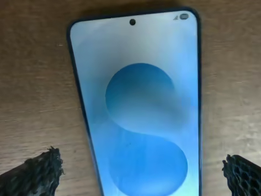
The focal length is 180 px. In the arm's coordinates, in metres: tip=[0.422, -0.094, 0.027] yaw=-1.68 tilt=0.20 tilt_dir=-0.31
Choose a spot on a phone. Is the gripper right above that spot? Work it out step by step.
Phone: pixel (137, 99)
Spot straight below the gripper: (143, 137)
Offset right in the picture ≈ -0.004 m
Offset up in the picture ≈ 0.028 m
Picture right, in the arm's axes = (cos(yaw), sin(yaw)) = (cos(-1.68), sin(-1.68)) = (-0.109, -0.994)
Picture up, in the arm's axes = (-sin(yaw), cos(yaw)) = (0.994, -0.109)
Move = offset right × picture right + offset up × picture up = -0.004 × (-0.109, -0.994) + 0.028 × (0.994, -0.109) = (0.028, 0.001) m
Goal = tip + move = (0.422, -0.094) + (0.028, 0.001) = (0.450, -0.093) m
Length of the move = √(0.028² + 0.001²) = 0.028 m
Lined up (within 0.02 m)? 0.028 ≥ 0.02, so no
